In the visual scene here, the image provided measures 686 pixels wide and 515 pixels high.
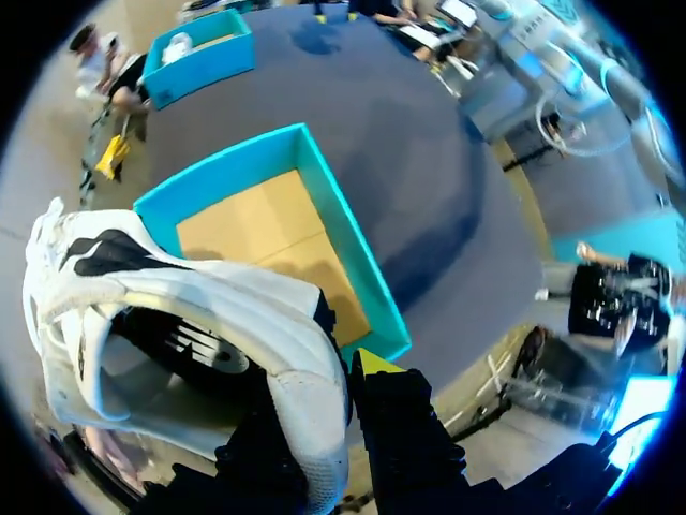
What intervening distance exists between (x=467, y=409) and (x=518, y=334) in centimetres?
79.3

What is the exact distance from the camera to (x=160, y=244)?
28.2 centimetres

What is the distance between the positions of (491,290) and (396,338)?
0.374m

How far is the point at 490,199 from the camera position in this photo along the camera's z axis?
21.45 inches

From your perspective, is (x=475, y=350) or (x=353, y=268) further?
(x=475, y=350)

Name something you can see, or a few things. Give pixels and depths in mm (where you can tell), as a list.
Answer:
- white shoe [181,312]
- empty teal shoebox [321,232]: 424 mm

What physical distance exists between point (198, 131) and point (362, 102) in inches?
16.80

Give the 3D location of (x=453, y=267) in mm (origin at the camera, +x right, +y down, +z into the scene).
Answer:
(263, 12, 485)

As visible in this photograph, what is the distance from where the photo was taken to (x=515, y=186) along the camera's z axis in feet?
5.412

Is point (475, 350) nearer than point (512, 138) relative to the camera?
Yes

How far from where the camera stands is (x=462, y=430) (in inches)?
49.55

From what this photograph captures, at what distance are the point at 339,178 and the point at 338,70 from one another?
0.403 m

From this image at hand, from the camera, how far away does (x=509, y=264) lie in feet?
1.753

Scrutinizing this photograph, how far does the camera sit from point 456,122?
56.1 centimetres

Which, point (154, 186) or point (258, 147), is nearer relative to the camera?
point (258, 147)

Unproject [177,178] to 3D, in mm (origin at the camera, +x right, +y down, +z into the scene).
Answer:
(-241, -123, 252)

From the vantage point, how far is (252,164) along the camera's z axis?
1.107 feet

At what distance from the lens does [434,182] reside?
1.649ft
